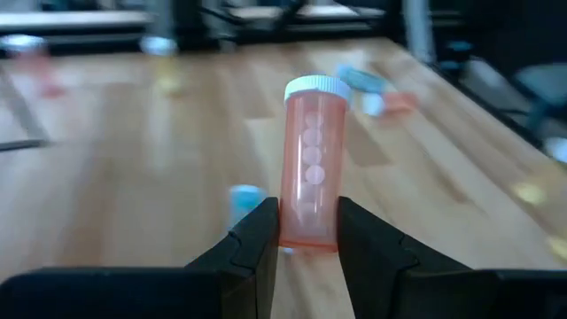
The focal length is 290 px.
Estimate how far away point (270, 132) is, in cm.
31.8
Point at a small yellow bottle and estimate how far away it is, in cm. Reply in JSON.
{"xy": [158, 47], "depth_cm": 31.8}
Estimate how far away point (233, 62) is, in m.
0.430
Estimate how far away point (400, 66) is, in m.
0.459
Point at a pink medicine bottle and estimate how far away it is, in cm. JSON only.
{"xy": [317, 93], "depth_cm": 10.5}
